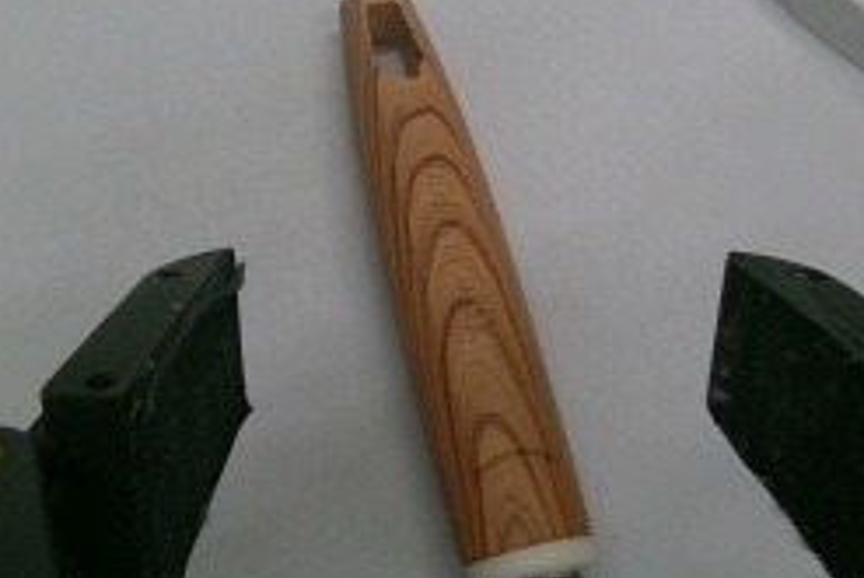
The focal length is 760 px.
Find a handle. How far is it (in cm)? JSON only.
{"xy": [480, 387], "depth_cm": 12.2}
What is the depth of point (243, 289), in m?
0.149
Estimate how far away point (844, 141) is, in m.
0.170
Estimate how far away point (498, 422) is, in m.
0.120
